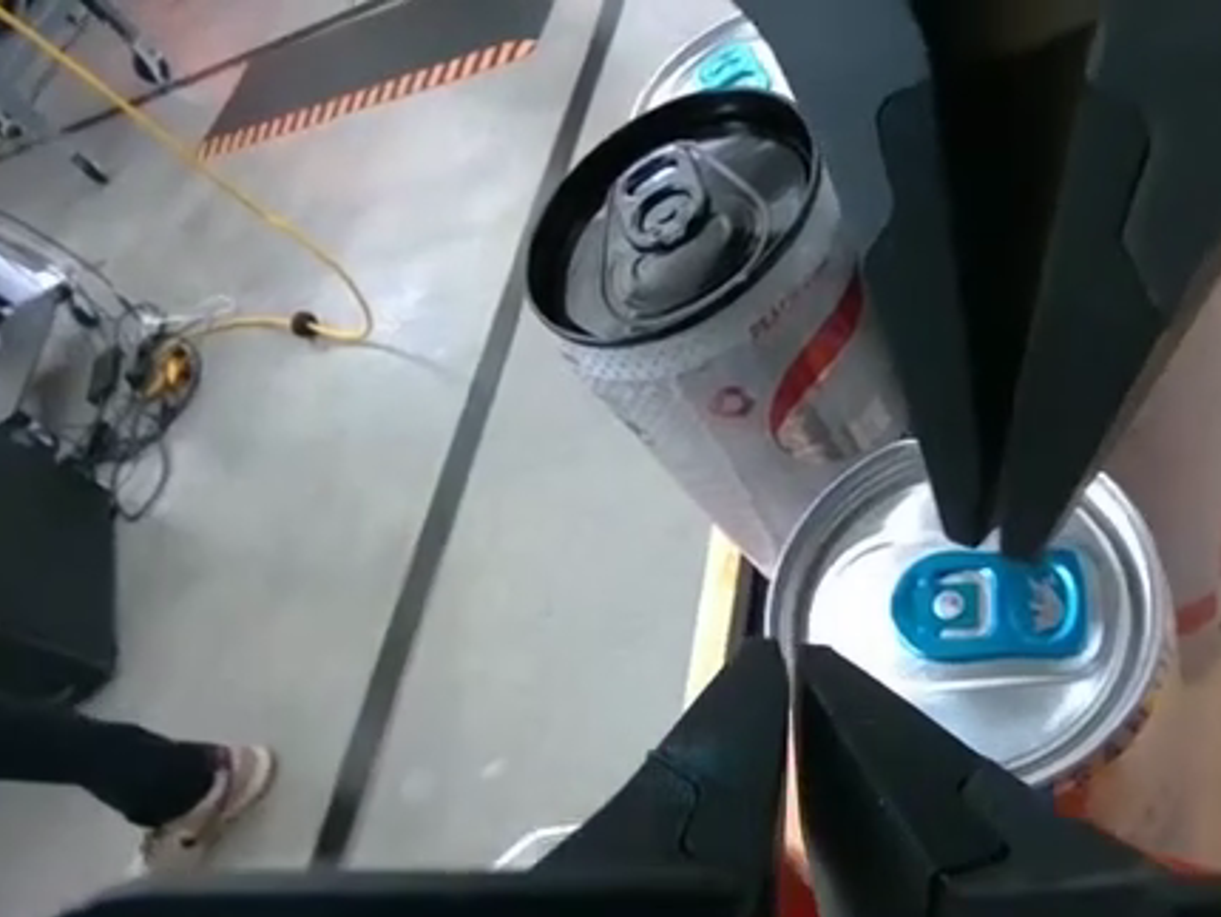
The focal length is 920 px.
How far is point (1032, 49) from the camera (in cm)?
8.2
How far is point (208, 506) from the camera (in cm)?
206.6
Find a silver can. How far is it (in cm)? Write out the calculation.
Location: (1020, 648)
Edge pixels: (821, 497), (1179, 696)
Apparent size = sqrt((1179 - 821)^2 + (696 - 497)^2) = 410 px
True size ≈ 5.2 cm
Depth = focal length * true size / apparent size = 920 * 5.2 / 410 = 11.7 cm
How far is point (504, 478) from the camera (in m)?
1.680
